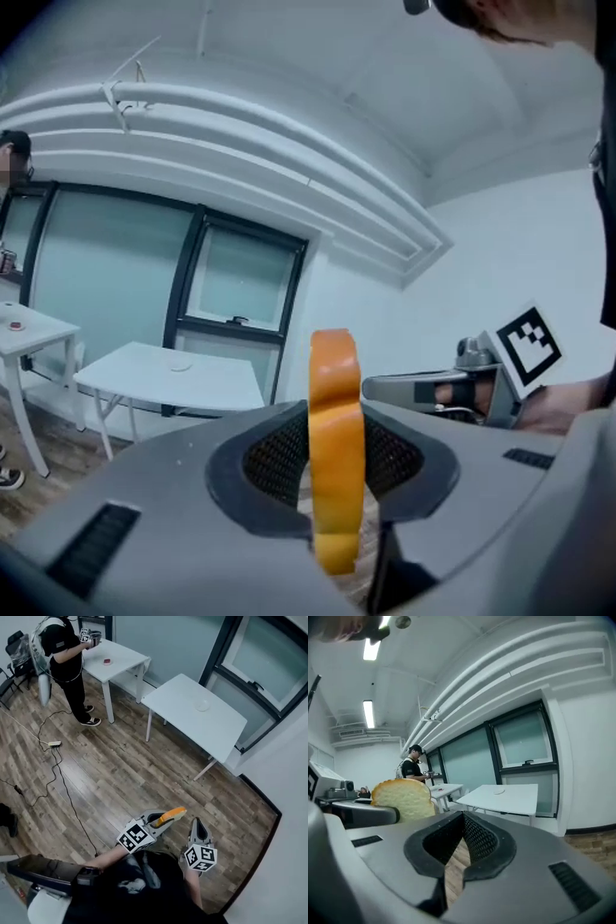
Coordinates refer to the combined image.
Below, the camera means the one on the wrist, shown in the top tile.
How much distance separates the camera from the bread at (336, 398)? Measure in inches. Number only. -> 3.7
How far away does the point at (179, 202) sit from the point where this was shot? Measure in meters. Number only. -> 1.184
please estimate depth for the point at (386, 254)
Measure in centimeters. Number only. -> 159.7
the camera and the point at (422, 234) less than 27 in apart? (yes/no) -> no
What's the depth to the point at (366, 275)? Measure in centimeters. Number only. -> 151.7
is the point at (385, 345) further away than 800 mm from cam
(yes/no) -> yes
